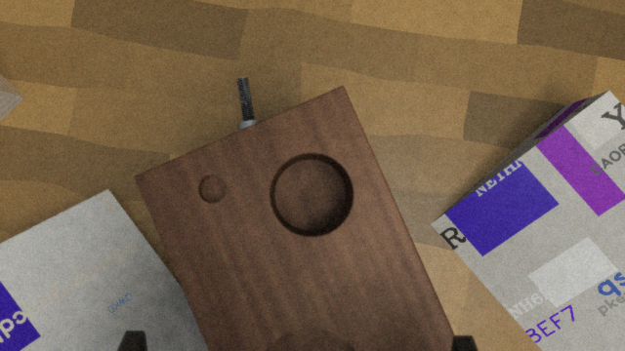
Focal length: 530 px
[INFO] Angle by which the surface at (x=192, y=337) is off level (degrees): 44
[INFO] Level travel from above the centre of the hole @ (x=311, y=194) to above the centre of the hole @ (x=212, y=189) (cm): 2.5
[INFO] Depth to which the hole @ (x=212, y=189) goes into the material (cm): 0.4
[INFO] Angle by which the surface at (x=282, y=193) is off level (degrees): 0
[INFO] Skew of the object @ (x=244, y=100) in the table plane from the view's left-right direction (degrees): 81
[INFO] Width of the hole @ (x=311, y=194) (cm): 2.2
